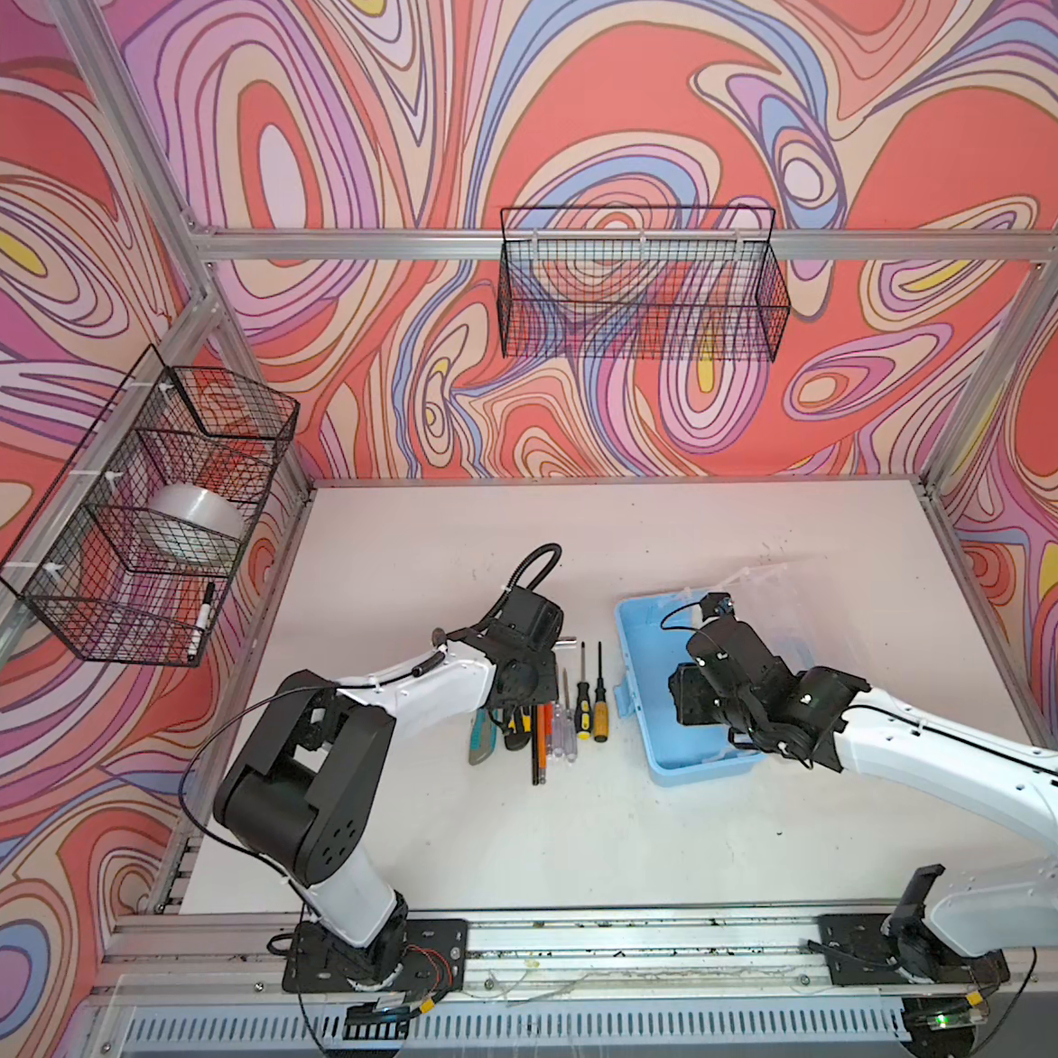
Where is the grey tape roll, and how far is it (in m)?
(186, 524), 0.707 m
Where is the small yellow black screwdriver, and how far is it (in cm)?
(583, 689), 95.7 cm
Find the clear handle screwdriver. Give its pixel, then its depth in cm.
(565, 721), 92.5 cm
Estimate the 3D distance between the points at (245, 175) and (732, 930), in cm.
112.6
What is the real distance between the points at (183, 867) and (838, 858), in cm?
81.8
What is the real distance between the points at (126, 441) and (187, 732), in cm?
41.4
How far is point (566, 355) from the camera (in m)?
1.09
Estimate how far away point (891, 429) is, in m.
1.20
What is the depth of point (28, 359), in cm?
66.2
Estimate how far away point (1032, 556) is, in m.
1.01
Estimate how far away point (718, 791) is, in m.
0.86
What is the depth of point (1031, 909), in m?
0.52
